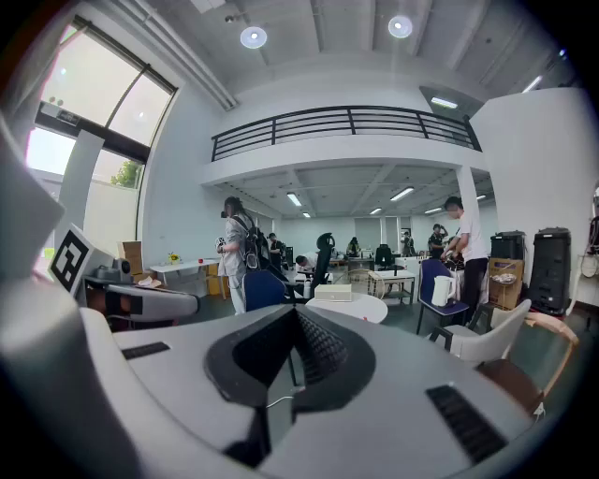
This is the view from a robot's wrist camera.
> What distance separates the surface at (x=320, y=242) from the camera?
approx. 1413 mm
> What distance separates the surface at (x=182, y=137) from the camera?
approx. 2000 mm
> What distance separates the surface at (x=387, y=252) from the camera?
approx. 4720 mm
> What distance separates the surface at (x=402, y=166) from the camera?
approx. 2503 mm
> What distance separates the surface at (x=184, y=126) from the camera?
approx. 1966 mm
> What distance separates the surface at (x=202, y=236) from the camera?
approx. 2763 mm
